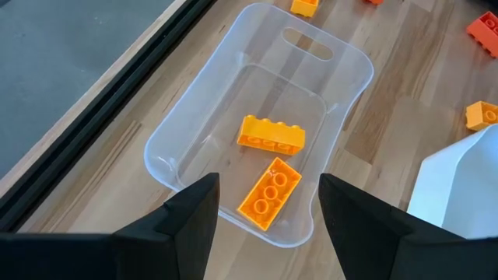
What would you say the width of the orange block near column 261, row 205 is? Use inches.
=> about 1.3 inches
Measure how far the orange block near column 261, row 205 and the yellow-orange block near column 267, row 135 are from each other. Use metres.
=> about 0.068 metres
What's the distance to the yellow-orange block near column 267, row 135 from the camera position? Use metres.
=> about 0.253 metres
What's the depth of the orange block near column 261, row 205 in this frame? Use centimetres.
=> about 24.0 centimetres
